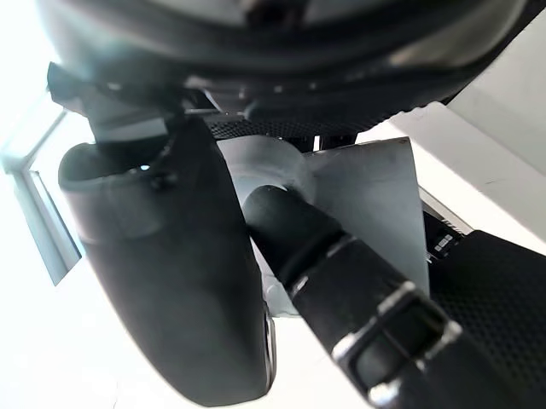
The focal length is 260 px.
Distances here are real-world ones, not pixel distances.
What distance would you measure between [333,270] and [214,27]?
0.183 ft

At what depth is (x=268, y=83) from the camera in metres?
0.049

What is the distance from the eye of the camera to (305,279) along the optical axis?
0.067m

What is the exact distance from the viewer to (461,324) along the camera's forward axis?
9.1 centimetres

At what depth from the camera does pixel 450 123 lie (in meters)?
0.211

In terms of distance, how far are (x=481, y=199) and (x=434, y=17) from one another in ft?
0.755

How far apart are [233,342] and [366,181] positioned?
7.1 centimetres

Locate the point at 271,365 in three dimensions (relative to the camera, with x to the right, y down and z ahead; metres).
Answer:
(-0.002, 0.049, 0.080)

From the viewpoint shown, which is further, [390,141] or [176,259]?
[390,141]

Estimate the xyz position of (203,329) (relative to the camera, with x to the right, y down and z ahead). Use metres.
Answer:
(-0.018, 0.029, 0.061)

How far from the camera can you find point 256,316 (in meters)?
0.066

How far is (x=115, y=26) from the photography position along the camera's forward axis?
1.53 inches

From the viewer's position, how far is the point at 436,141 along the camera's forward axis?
0.218 metres

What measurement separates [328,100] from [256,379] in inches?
2.93

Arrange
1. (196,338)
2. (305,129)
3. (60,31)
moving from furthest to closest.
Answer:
1. (305,129)
2. (196,338)
3. (60,31)

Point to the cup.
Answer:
(271, 162)

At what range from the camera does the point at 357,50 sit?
0.146ft

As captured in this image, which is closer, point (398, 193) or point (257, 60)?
point (257, 60)
